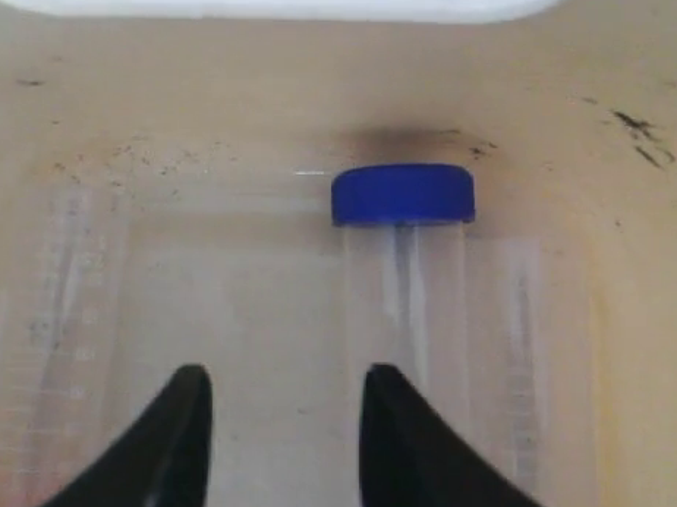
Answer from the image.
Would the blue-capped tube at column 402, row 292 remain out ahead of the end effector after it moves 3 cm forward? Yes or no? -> Yes.
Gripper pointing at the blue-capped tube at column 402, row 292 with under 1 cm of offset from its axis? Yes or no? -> No.
